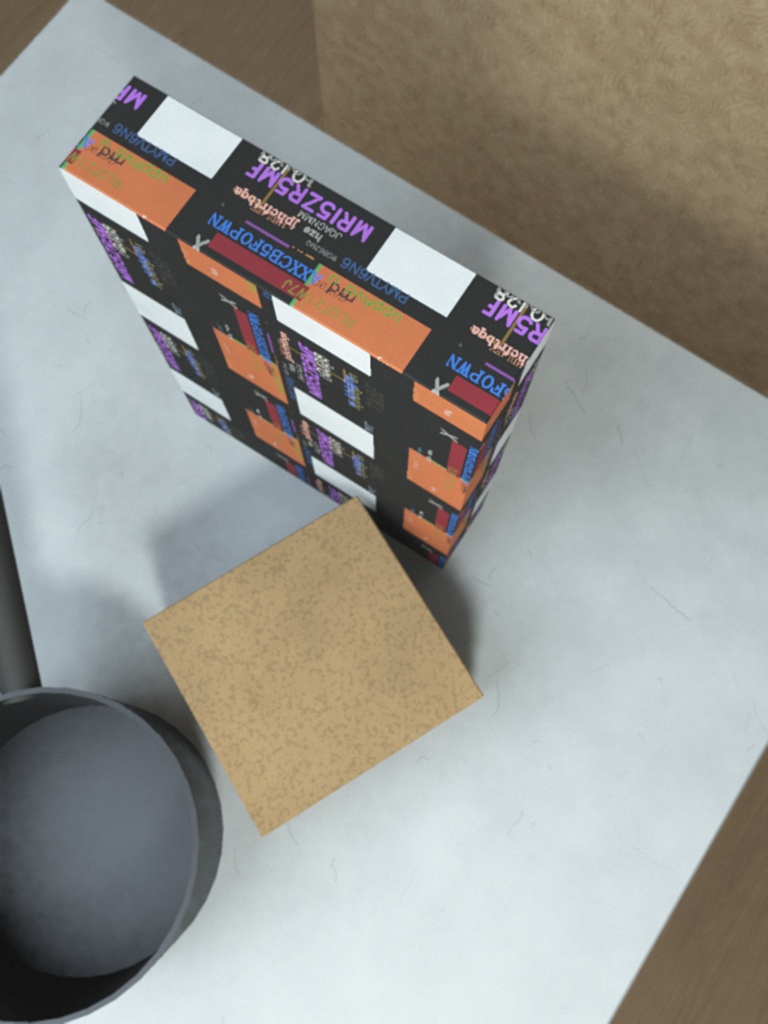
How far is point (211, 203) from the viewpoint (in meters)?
0.38

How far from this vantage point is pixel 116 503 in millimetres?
650

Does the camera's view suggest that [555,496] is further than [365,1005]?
Yes

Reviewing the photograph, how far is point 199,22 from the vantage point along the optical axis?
1.66m

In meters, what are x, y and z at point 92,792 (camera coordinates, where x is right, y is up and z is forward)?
(-0.181, -0.175, 0.600)

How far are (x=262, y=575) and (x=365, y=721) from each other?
0.332ft

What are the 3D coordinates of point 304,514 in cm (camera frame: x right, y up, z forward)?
(-5.3, -0.2, 64.7)

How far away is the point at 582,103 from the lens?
0.97 meters

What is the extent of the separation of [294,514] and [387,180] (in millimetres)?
261

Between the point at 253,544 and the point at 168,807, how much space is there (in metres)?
0.17

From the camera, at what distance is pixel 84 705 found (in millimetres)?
607

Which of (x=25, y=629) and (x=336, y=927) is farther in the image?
(x=336, y=927)

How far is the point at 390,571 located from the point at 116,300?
299mm

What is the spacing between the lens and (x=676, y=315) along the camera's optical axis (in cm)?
119.1

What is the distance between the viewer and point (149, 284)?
17.93 inches

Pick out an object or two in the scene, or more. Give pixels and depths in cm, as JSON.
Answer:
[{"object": "box", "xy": [311, 664], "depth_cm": 54.0}]

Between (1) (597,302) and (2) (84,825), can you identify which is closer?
(2) (84,825)

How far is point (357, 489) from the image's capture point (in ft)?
1.89
